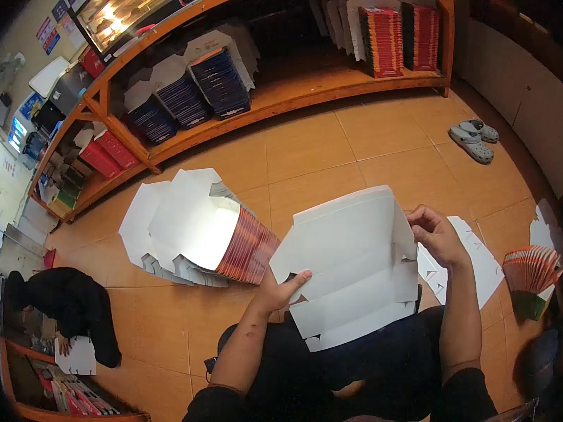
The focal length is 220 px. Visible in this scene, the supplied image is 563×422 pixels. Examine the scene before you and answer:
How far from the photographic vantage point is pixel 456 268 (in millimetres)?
271

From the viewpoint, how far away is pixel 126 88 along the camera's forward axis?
0.946 metres

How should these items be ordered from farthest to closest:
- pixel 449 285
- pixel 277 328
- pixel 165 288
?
1. pixel 165 288
2. pixel 277 328
3. pixel 449 285

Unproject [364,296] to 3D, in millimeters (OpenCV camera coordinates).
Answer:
(172, 178, 403)

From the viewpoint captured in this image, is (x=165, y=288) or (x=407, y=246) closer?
(x=407, y=246)

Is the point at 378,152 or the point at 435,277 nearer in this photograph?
the point at 435,277

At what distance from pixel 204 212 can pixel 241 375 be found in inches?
15.94

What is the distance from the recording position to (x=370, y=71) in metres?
0.892

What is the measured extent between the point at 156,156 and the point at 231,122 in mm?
610

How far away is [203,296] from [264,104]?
97.1 centimetres

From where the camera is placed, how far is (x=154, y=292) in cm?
84.9

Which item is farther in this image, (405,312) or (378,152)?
(378,152)

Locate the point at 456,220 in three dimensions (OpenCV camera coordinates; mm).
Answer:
(646, 32, 608)

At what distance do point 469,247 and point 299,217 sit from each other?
0.690m

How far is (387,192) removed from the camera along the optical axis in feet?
1.041

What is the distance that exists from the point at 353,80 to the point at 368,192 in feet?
3.040

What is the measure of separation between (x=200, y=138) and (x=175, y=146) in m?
0.222

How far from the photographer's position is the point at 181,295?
2.631 ft

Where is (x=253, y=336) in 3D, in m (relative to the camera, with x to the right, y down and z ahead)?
(-0.054, 0.235, 0.355)

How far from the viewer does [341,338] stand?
0.426m

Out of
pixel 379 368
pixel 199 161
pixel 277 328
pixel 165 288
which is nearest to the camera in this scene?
pixel 277 328

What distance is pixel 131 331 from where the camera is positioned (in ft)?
2.546

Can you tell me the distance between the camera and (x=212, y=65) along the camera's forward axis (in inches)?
31.99
